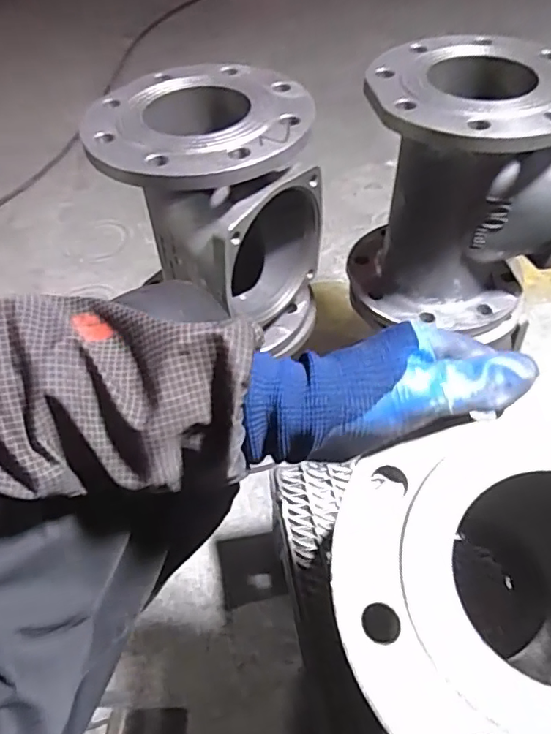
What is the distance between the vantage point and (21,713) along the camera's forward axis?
0.314 metres

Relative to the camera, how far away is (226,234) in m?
0.487

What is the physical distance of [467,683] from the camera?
25.0cm

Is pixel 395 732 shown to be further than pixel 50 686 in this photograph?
No

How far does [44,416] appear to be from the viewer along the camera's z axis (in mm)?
271

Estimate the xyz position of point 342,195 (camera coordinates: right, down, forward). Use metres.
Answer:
(0.149, -0.387, 1.287)

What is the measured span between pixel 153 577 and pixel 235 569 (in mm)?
386

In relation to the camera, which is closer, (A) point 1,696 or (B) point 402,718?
(B) point 402,718

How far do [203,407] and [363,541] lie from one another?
107mm

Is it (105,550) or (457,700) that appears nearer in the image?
(457,700)

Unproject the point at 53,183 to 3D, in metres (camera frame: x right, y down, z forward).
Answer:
(-0.553, -0.452, 1.374)

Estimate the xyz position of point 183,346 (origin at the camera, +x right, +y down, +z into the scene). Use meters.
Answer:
(-0.046, -0.010, 0.270)

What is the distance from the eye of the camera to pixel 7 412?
27.1 centimetres

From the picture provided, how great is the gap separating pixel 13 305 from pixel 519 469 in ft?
0.890

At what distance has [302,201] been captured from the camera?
1.869ft

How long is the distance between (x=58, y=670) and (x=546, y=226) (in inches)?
23.12

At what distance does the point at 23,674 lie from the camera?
31.5 centimetres

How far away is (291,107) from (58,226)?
2.994 ft

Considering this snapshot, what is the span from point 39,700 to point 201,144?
1.431ft

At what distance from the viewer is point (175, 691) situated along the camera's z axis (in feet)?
2.107

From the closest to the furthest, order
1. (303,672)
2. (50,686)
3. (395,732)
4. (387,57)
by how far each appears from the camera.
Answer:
(395,732) → (50,686) → (387,57) → (303,672)

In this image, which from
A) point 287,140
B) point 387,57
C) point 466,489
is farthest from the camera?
point 387,57

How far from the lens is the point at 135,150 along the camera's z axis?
0.491 metres
